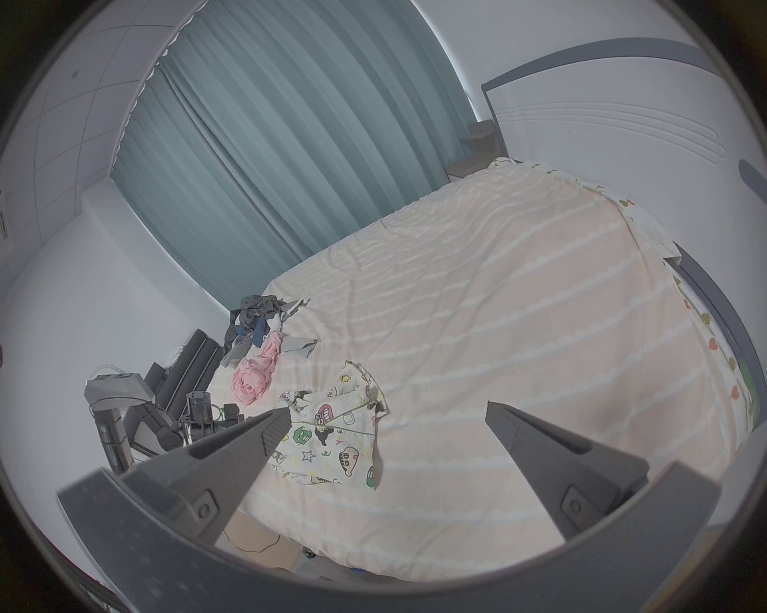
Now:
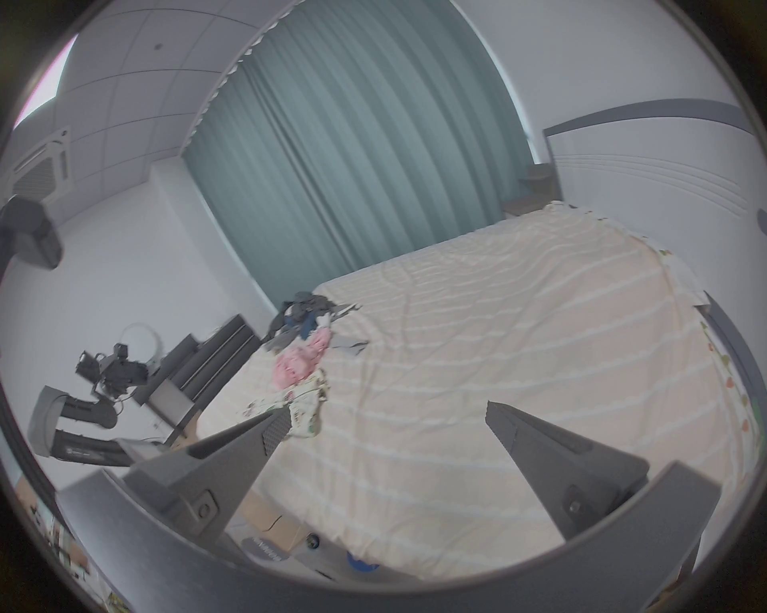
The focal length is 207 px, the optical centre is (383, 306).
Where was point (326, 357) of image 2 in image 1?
[280, 364]
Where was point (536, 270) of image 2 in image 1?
[481, 236]
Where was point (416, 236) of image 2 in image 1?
[361, 215]
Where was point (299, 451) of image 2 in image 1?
[270, 471]
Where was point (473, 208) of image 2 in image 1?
[417, 178]
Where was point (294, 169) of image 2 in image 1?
[222, 165]
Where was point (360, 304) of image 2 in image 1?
[308, 298]
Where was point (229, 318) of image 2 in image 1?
[189, 336]
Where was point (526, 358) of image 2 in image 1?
[476, 339]
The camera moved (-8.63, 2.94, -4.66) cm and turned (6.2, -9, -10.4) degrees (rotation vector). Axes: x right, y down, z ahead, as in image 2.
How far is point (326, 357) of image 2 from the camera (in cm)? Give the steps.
Match in image 1: (280, 364)
Lens distortion: too large to triangulate
Estimated depth ≈ 77.3 cm
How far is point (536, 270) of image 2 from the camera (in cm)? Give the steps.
Match in image 1: (481, 236)
Lens distortion: too large to triangulate
Estimated depth ≈ 53.0 cm
